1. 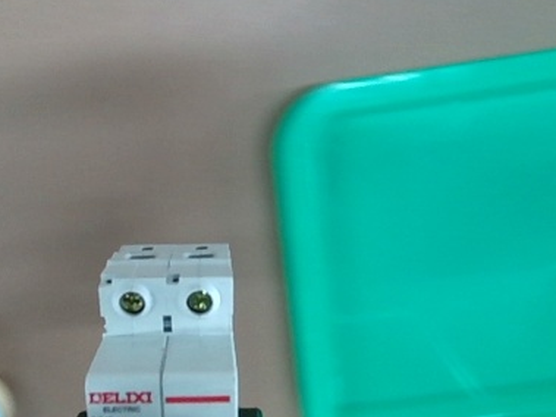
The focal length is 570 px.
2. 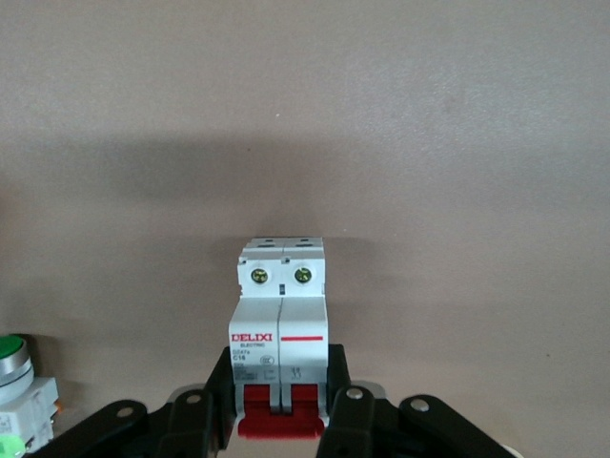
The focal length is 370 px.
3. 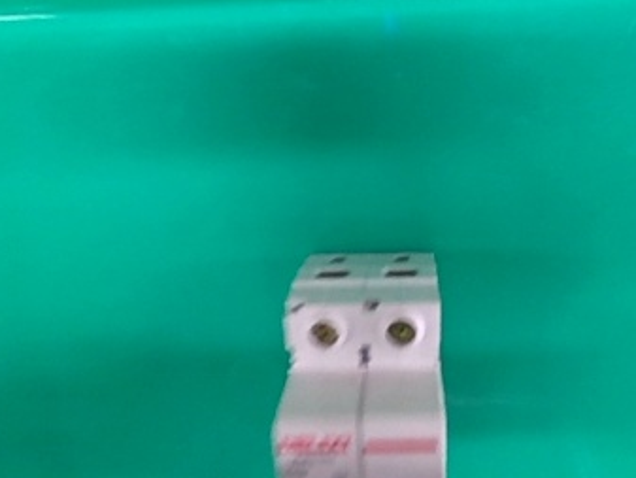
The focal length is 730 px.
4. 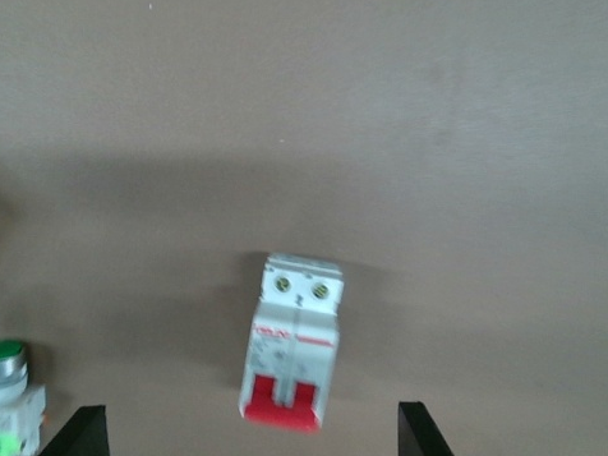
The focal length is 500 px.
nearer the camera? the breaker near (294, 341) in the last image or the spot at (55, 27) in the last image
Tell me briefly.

It looks like the breaker near (294, 341) in the last image is nearer.

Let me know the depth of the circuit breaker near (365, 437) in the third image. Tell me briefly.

Roughly 15.4 cm from the viewpoint.

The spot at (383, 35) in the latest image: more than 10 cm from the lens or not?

Yes.

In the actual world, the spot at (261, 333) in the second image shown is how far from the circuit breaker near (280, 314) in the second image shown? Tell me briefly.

I get 1.1 cm.

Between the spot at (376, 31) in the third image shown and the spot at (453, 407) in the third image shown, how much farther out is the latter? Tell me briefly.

3.2 cm behind.

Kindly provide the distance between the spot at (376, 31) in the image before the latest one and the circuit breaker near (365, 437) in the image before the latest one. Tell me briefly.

Close to 10.4 cm.

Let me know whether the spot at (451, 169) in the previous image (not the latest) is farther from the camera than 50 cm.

No.

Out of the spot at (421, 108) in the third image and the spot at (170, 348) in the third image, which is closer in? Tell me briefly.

That would be the spot at (421, 108) in the third image.

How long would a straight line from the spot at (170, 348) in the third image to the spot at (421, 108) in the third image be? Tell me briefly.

Around 10.5 cm.

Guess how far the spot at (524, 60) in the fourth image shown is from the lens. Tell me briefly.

Roughly 25.1 cm from the viewpoint.

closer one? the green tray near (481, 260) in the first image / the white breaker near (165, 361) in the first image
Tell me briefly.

I'd say the white breaker.

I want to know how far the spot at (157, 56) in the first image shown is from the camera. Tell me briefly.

Looks like 30.4 cm.

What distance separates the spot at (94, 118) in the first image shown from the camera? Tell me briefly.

30.9 cm or so.

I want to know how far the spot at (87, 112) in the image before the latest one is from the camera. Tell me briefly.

It's 20.8 cm away.

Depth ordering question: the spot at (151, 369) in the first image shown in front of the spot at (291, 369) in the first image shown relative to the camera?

Yes.

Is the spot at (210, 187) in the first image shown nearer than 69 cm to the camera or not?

Yes.

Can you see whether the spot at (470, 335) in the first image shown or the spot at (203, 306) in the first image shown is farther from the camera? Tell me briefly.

Probably the spot at (470, 335) in the first image shown.

